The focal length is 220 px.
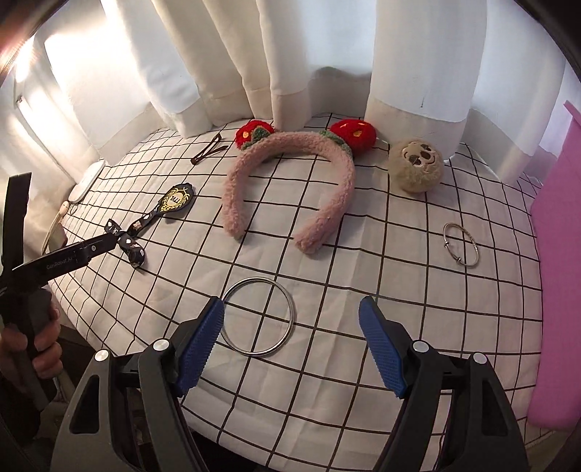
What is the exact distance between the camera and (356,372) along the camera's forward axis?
15.3 cm

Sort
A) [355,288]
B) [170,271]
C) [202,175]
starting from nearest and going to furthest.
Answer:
[355,288], [170,271], [202,175]

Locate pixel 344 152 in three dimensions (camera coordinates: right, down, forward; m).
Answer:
(0.057, -0.103, 0.225)

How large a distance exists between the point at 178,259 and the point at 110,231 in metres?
0.162

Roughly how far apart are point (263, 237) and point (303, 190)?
2.79 inches

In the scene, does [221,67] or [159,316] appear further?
[221,67]

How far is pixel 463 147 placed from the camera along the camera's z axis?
24.8cm

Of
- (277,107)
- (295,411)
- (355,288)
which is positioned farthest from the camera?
(277,107)

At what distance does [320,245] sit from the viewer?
207mm

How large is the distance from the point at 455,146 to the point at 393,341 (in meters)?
0.290

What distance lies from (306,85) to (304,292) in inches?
10.43

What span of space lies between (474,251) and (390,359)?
195 mm

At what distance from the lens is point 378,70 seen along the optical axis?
17.7cm

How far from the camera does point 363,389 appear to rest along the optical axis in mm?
145

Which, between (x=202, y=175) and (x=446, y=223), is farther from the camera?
(x=202, y=175)

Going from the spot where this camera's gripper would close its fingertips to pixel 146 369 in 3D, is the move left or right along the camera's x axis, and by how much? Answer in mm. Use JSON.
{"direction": "left", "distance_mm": 50}

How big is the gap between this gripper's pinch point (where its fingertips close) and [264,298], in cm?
7.3

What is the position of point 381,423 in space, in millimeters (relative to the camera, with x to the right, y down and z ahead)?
(72, 141, 127)

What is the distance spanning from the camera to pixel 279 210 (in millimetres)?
239

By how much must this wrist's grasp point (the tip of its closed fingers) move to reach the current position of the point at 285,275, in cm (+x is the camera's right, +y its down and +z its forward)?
(-0.7, -1.0, 7.4)

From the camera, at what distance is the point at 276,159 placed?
281 millimetres

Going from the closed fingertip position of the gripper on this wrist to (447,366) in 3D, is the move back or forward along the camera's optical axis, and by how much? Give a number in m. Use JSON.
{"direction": "back", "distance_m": 0.069}

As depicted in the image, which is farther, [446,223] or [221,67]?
[221,67]

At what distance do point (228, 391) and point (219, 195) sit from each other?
0.222 metres

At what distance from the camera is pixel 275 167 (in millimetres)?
273

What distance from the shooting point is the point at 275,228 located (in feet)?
0.751

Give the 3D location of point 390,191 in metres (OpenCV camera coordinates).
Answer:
(0.110, -0.062, 0.228)
